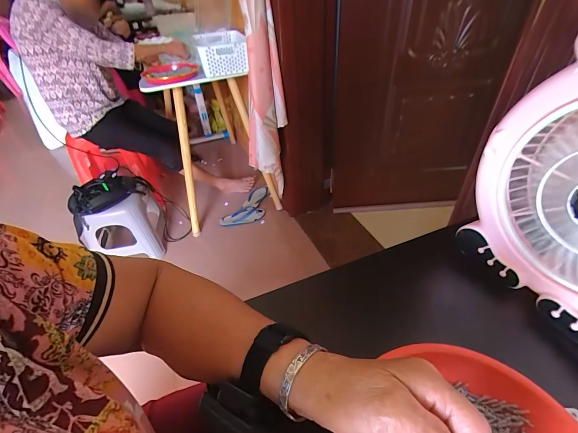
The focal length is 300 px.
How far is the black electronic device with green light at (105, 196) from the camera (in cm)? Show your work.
Edges: (68, 209), (143, 178)
Actual size ~ 34.4 cm
Size in pixels = sqrt((143 - 68)**2 + (209 - 178)**2) = 81 px
Distance = focal length * actual size / size in pixels = 300 * 34.4 / 81 = 127.4 cm
